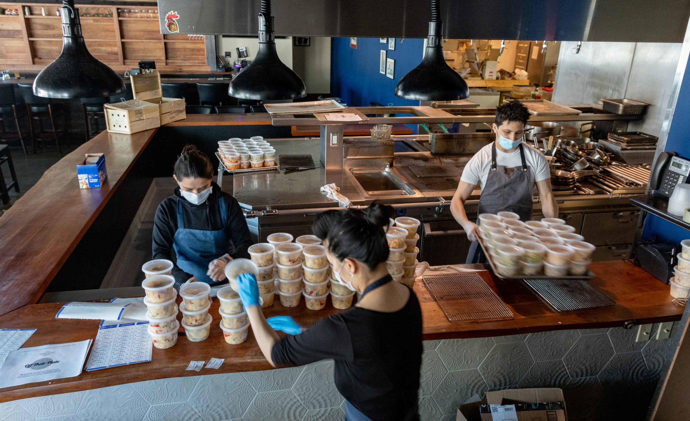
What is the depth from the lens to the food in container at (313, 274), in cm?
212.1
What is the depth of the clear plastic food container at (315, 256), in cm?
210.7
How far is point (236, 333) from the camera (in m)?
1.954
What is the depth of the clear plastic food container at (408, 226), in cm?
230.7
